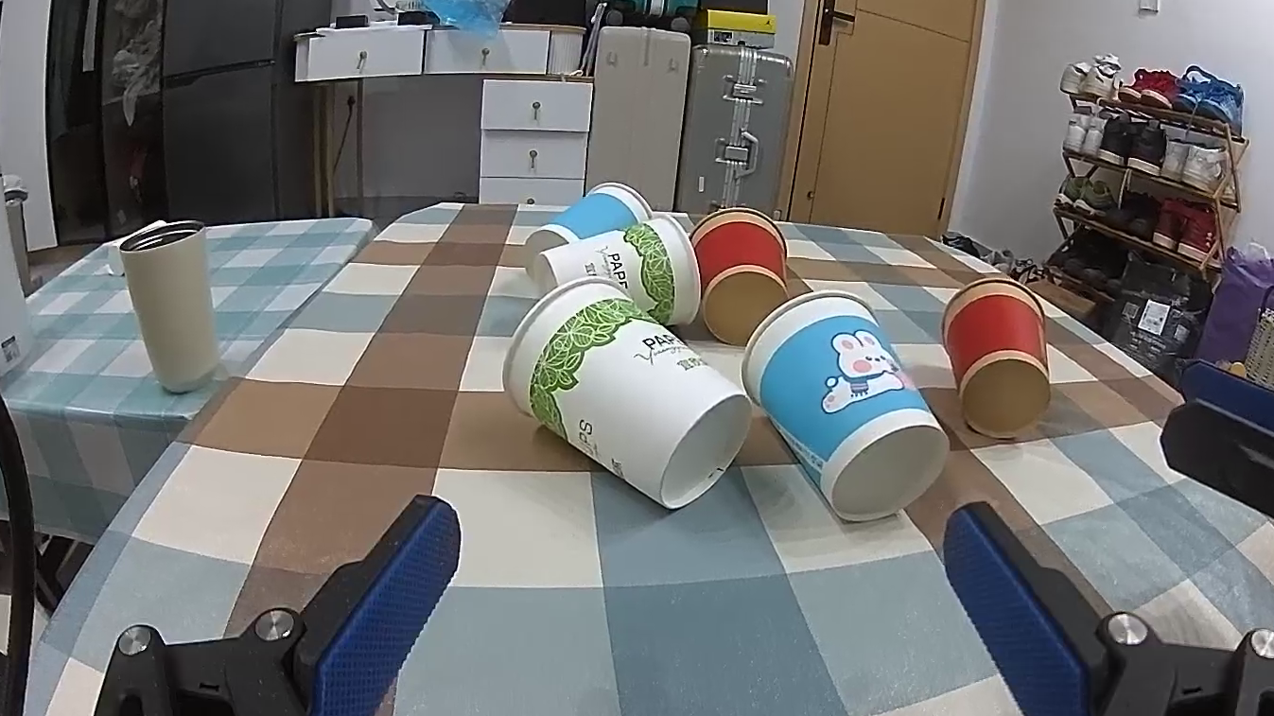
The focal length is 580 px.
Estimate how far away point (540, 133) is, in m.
1.704
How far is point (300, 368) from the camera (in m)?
0.270
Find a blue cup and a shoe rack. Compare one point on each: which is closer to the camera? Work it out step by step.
Blue cup: pixel (822, 368), depth ≈ 23.2 cm
Shoe rack: pixel (1070, 215), depth ≈ 170.0 cm
Compare the depths: 23.2 < 170.0
Closer to the camera: blue cup
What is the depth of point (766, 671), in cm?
15.7
